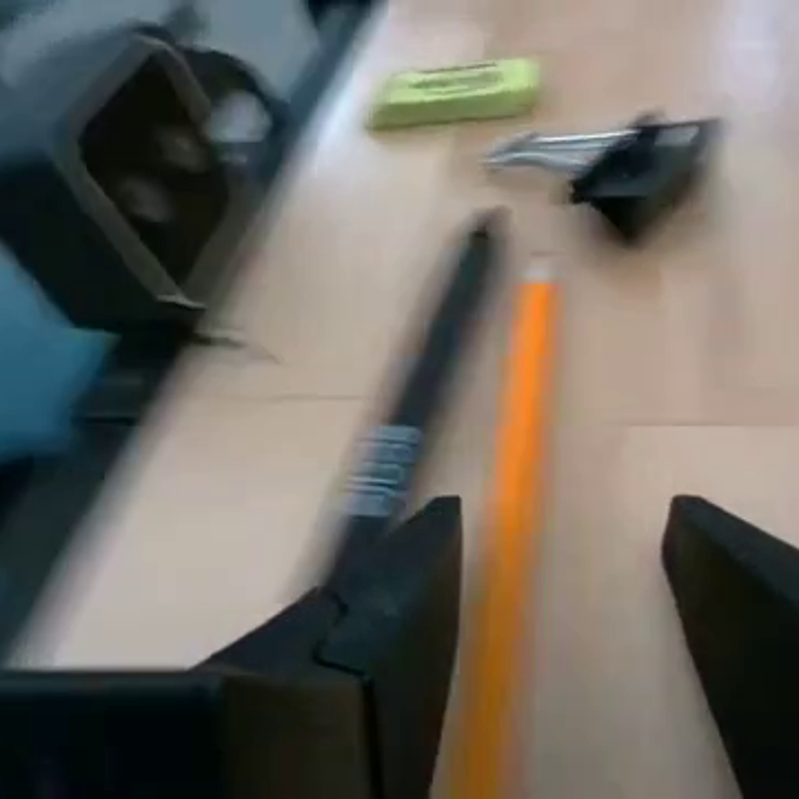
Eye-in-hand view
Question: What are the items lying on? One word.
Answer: Table

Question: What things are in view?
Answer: A green eraser, a black binder clip, a dark pen or marker, an orange pencil, black gripper jaws and a dark object with an opening at the left.

Question: Which gripper-frame move puts the fingers right at the thin orange pencil at (x=500, y=511) in centimeters?
Answer: 1.0 centimeters left / 0.2 centimeters up / 0.0 centimeters back

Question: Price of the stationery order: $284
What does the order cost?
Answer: $284

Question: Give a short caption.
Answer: A gripper reaches over stationery in a blurry close-up.

